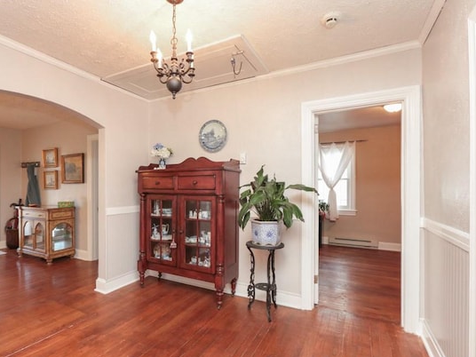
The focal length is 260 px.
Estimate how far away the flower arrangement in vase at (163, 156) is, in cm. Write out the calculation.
Endpoints: (162, 143), (162, 169)
Physical size ≈ 31.6 cm
Size in the image = 169 - 143 = 26 px
Distance from the camera = focal length * physical size / size in the image = 260 * 31.6 / 26 = 316.0 cm
